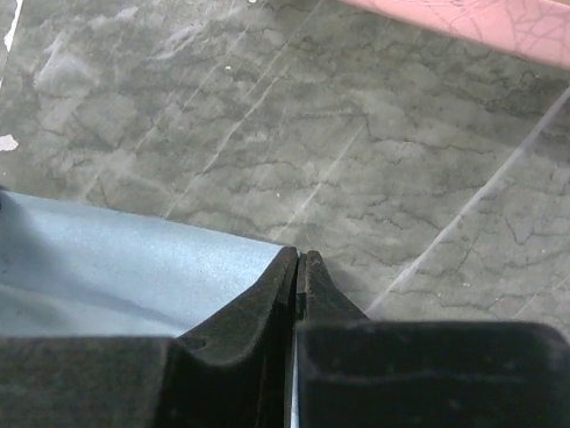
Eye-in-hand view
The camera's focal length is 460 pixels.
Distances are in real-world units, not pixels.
distance from the spot at pixel (358, 99) to the spot at pixel (377, 259) = 5.3 cm
less depth (the spot at pixel (214, 413) vs the spot at pixel (377, 259)) = The spot at pixel (214, 413)
range to the spot at pixel (513, 63) = 13.7 cm
measured depth of the spot at pixel (529, 79) = 13.6 cm
range the spot at pixel (389, 271) to the spot at pixel (513, 63) = 7.7 cm
sensor-to-spot at pixel (358, 99) distance = 14.7 cm
the spot at pixel (398, 249) distance from viewpoint = 14.8 cm
